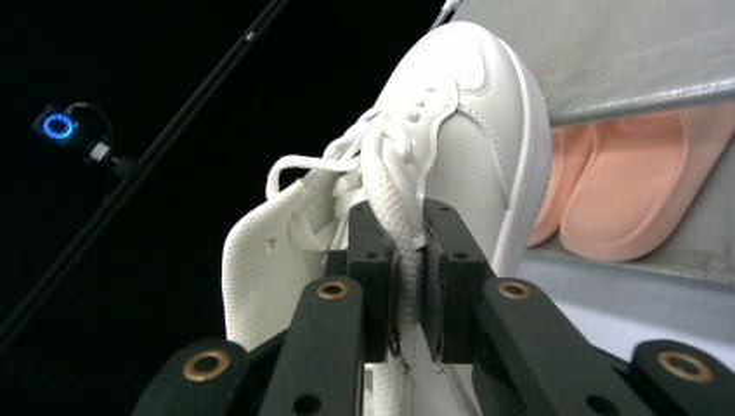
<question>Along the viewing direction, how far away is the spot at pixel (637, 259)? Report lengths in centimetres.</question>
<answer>31.6 cm</answer>
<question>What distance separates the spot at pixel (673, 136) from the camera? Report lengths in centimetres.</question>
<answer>33.3 cm</answer>
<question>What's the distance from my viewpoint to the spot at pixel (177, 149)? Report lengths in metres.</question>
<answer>1.058 m</answer>
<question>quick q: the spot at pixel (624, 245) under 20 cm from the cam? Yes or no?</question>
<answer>No</answer>
